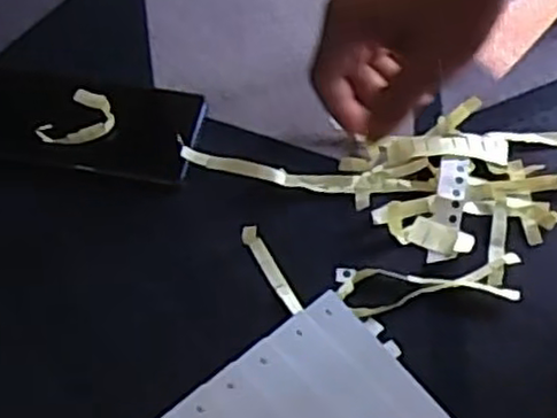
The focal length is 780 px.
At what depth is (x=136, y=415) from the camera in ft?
1.376

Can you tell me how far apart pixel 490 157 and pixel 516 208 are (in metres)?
0.040

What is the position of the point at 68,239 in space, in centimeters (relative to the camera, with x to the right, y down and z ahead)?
(-13.1, 1.9, 48.3)

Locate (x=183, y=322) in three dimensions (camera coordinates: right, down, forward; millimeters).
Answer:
(-56, 66, 456)

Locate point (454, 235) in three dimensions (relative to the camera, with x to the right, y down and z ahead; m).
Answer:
(0.107, 0.016, 0.479)

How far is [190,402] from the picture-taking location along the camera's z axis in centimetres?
42.4

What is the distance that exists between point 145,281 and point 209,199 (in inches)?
2.72

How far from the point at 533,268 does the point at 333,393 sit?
141 mm

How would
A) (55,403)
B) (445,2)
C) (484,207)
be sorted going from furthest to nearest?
(484,207), (55,403), (445,2)

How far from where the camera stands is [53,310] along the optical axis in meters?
0.454

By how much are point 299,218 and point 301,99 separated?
97 millimetres

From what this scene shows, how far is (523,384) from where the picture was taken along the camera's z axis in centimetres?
43.3

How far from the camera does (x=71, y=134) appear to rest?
0.516m

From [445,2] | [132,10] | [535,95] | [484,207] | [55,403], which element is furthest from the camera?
[132,10]

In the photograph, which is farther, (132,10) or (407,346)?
(132,10)

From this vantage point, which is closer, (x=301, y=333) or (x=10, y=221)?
(x=301, y=333)

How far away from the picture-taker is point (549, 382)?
432 millimetres

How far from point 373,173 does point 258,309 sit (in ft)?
0.379

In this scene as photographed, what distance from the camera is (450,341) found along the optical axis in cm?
44.4

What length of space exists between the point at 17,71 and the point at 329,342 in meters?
0.301

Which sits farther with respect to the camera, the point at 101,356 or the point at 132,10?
the point at 132,10

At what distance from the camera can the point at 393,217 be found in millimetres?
482

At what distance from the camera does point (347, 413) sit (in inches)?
16.60
